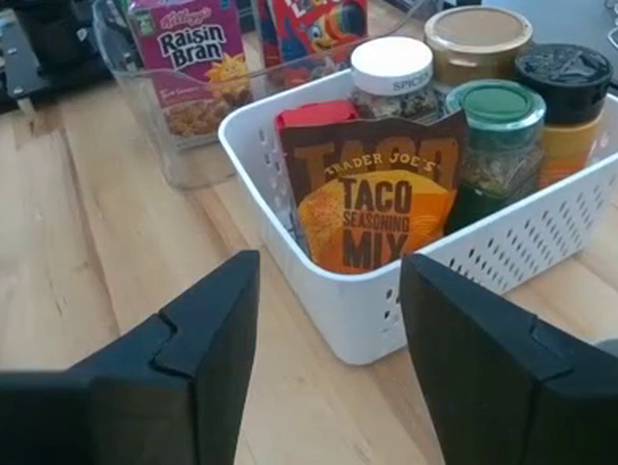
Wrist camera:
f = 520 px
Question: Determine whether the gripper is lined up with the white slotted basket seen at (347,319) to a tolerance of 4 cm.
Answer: No.

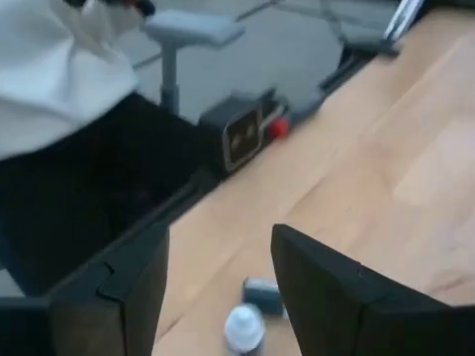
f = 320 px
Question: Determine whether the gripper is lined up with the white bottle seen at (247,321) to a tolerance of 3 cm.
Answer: No.

